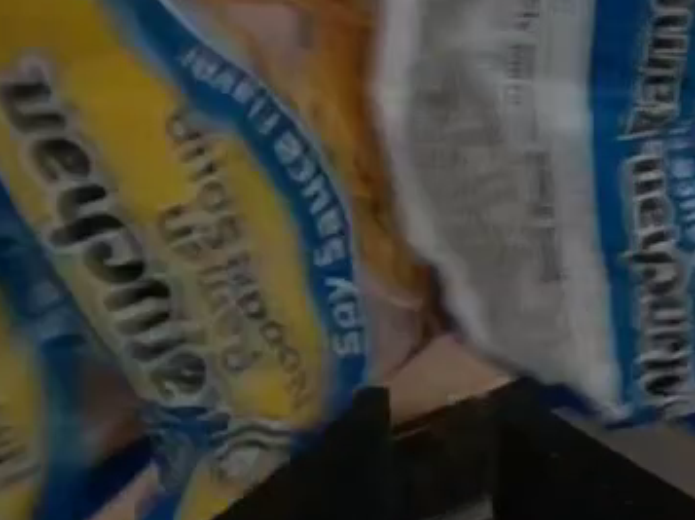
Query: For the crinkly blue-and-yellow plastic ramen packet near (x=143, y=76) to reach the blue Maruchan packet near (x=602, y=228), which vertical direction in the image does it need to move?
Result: Down.
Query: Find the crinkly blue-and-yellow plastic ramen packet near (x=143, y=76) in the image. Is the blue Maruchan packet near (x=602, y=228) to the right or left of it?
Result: Right.
